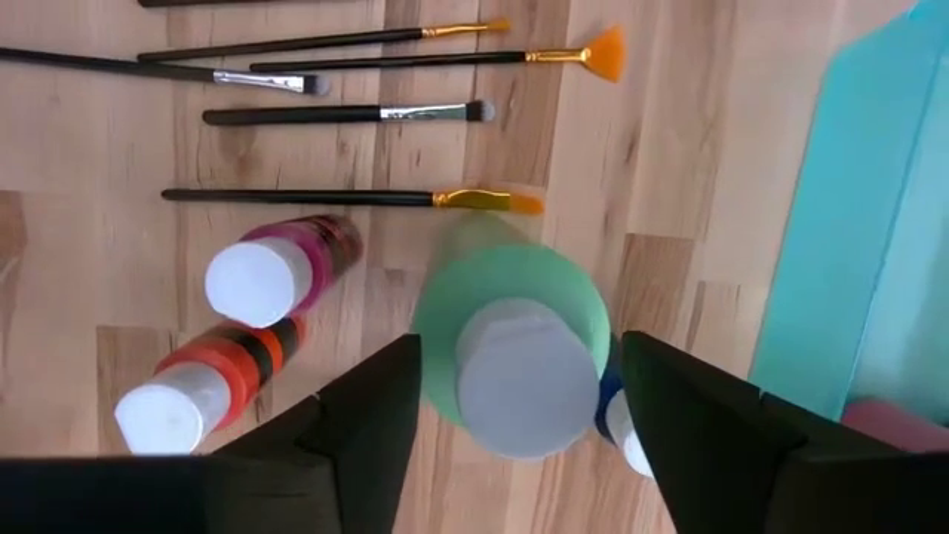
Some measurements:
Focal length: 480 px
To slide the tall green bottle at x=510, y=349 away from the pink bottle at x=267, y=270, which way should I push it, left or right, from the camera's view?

Right

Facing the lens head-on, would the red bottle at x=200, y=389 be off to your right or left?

Right

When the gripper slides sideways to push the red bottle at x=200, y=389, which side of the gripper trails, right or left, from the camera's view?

Right

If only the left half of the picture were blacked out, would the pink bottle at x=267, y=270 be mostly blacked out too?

Yes

